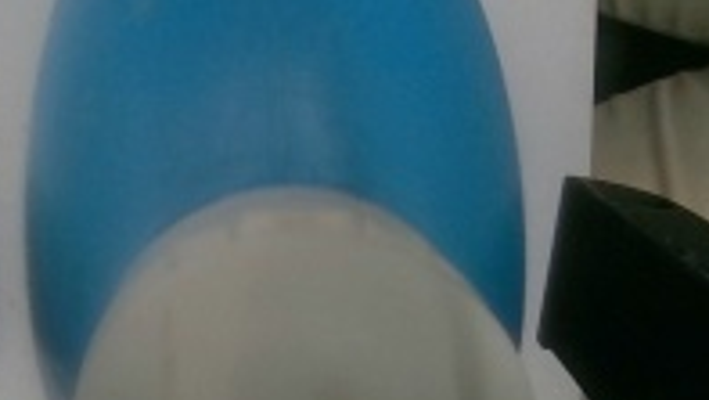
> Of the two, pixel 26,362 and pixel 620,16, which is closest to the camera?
pixel 26,362
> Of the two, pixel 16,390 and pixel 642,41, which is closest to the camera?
pixel 16,390
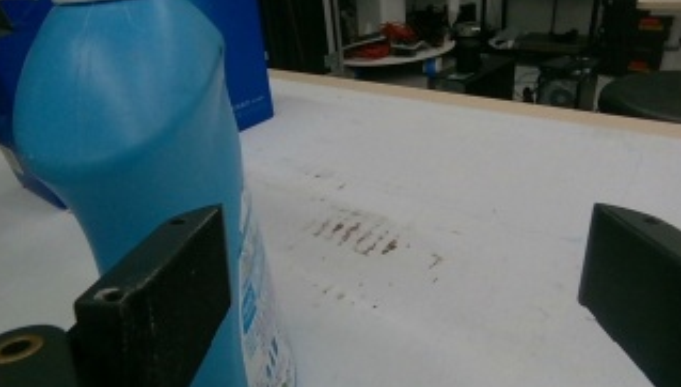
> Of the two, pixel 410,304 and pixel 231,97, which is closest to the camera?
pixel 410,304
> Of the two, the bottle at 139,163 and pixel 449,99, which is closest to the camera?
bottle at 139,163
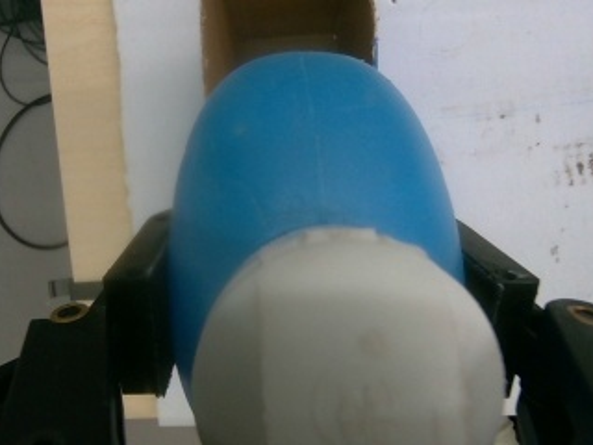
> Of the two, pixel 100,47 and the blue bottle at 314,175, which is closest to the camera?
blue bottle at 314,175
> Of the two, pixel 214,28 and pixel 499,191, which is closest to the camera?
pixel 214,28
